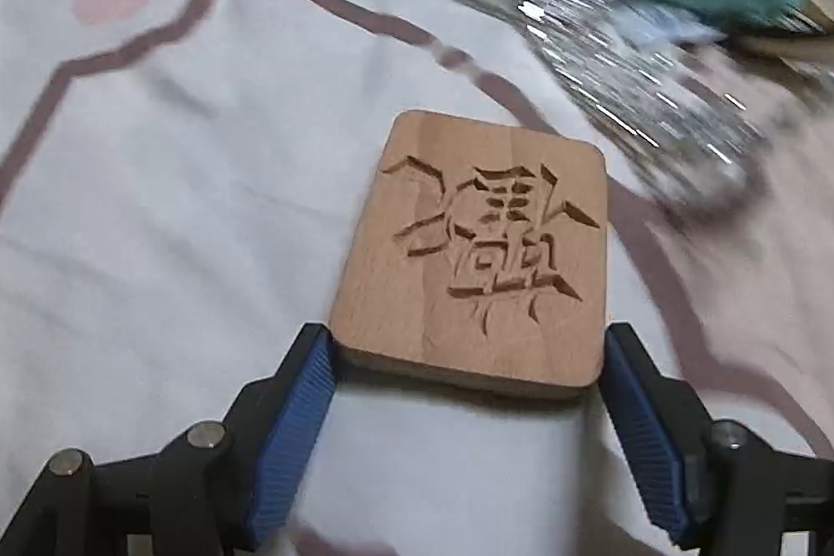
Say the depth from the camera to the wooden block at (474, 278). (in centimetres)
~11.7 centimetres
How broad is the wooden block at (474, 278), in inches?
~2.4 inches
